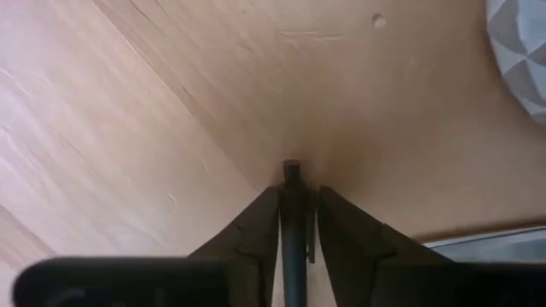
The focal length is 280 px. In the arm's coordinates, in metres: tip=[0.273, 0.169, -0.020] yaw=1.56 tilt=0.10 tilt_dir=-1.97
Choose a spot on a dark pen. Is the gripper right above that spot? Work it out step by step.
Dark pen: pixel (293, 223)
Going straight down, the gripper lands at: (300, 200)
Offset right in the image ~ -0.002 m
Offset up in the image ~ 0.000 m
Image right, in the arm's axes = (cos(yaw), sin(yaw)) = (cos(1.56), sin(1.56)) = (0.011, 1.000)
Image up, in the arm's axes = (-sin(yaw), cos(yaw)) = (-1.000, 0.011)
Move = offset right * image right + offset up * image up = -0.002 * (0.011, 1.000) + 0.000 * (-1.000, 0.011) = (0.000, -0.002) m
Goal = tip + move = (0.273, 0.169) + (0.000, -0.002) = (0.273, 0.167) m
Distance to move = sqrt(0.000**2 + (-0.002)**2) = 0.002 m
Lined up (within 0.02 m)? 0.002 < 0.02, so yes
